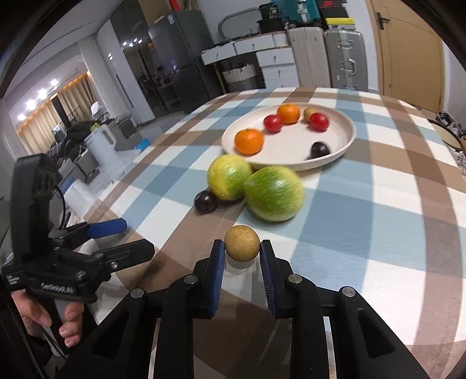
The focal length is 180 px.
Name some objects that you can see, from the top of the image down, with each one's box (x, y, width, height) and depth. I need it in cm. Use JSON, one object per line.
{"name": "white drawer cabinet", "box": [201, 42, 36, 23], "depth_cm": 135.8}
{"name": "white drawer cabinet", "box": [257, 48, 38, 18], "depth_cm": 117.8}
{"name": "white drawer cabinet", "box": [262, 64, 37, 16], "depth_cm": 130.4}
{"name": "white drawer cabinet", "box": [265, 78, 35, 12], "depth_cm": 148.6}
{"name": "white round plate", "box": [222, 103, 134, 68], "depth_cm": 23.8}
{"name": "red cherry tomato", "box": [310, 113, 19, 18], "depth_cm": 23.4}
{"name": "red cherry tomato", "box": [264, 115, 19, 18], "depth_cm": 26.0}
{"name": "white plastic pitcher", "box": [85, 125, 40, 55], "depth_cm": 79.0}
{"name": "dark purple grape", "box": [308, 142, 23, 17], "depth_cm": 18.4}
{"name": "yellow green lemon", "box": [207, 154, 45, 47], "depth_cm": 17.0}
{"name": "yellow green lemon", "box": [244, 166, 61, 56], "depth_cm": 13.8}
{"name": "dark purple grape", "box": [194, 190, 24, 24], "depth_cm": 18.8}

